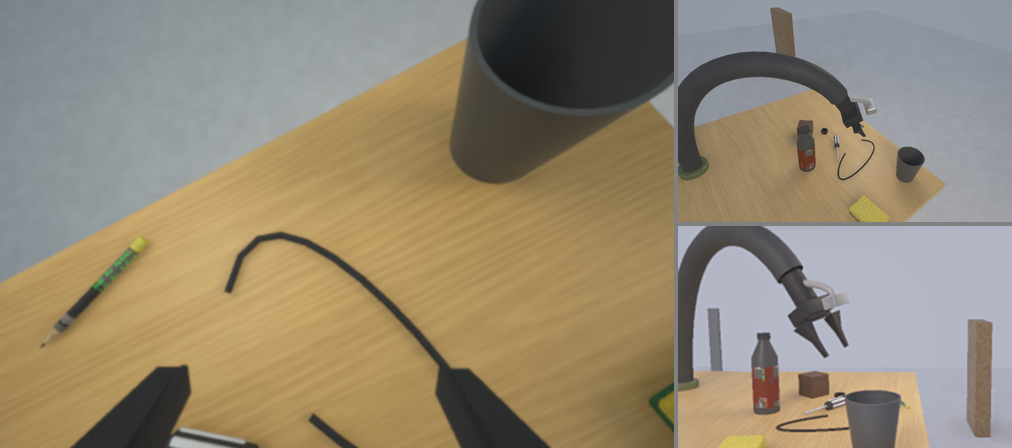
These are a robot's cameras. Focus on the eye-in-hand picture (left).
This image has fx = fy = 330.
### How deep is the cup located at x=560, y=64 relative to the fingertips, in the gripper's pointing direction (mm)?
~150 mm.

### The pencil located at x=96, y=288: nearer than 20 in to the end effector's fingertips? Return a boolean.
True

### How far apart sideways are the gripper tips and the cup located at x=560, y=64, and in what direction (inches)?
Right by 6 in.

